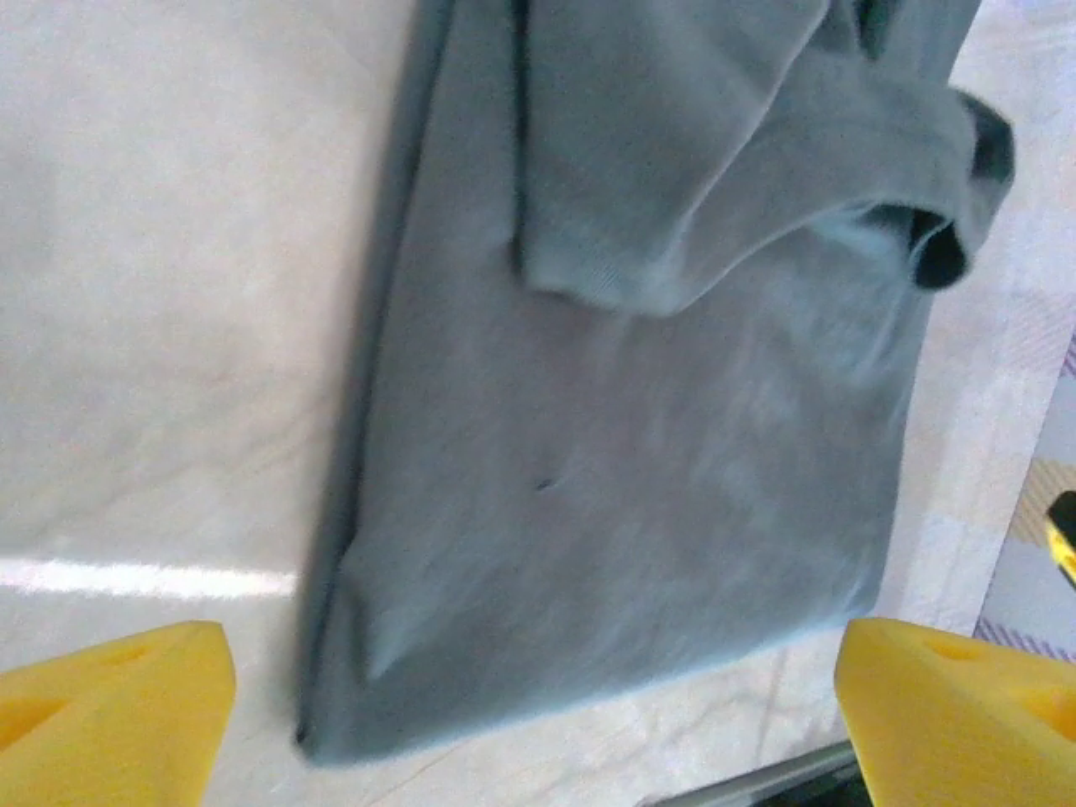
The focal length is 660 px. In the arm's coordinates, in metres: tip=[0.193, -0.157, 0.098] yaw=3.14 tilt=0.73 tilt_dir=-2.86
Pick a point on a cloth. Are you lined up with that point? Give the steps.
Cloth: pixel (629, 479)
Going straight down, the gripper lands at: (296, 485)
Gap right in the image ≈ 0.095 m
Gap up in the image ≈ -0.018 m
Image right, in the arm's axes = (cos(yaw), sin(yaw)) = (cos(3.14), sin(3.14)) = (-1.000, 0.002)
Image up, in the arm's axes = (-sin(yaw), cos(yaw)) = (-0.002, -1.000)
Move = gap right * image right + gap up * image up = 0.095 * (-1.000, 0.002) + (-0.018) * (-0.002, -1.000) = (-0.095, 0.018) m
New position = tip + move = (0.193, -0.157) + (-0.095, 0.018) = (0.098, -0.139) m
Distance to move = sqrt((-0.095)^2 + 0.018^2) = 0.097 m
Lined up (within 0.02 m)? 0.097 >= 0.02, so no
